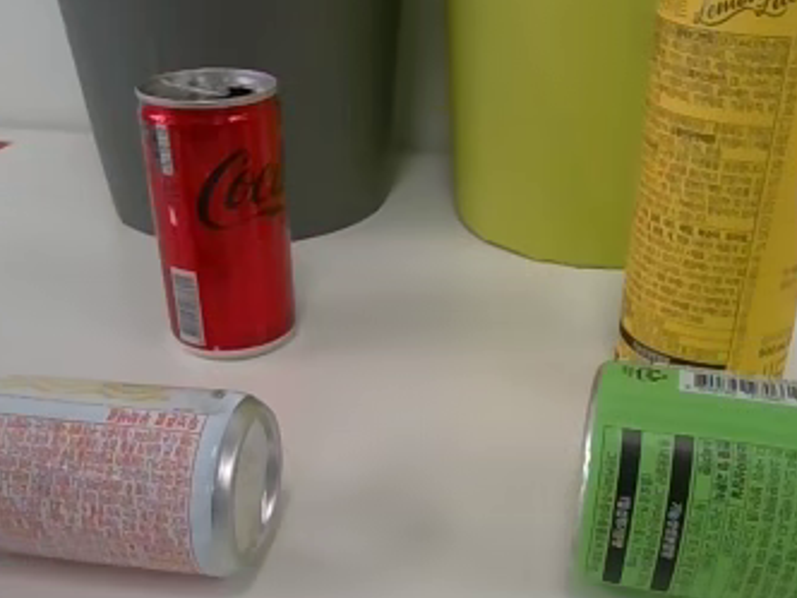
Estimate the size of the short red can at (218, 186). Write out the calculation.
True size ≈ 11.3 cm
Edges: (204, 68), (240, 356)
Size in pixels = sqrt((240 - 204)^2 + (356 - 68)^2) = 290 px
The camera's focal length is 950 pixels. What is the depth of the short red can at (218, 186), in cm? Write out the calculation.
Distance from the camera = focal length * true size / size in pixels = 950 * 11.3 / 290 = 37.0 cm
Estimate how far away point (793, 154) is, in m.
0.293
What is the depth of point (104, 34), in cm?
43.8
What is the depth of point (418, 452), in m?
0.332
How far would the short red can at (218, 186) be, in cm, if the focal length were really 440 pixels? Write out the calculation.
Distance from the camera = focal length * true size / size in pixels = 440 * 11.3 / 290 = 17.1 cm
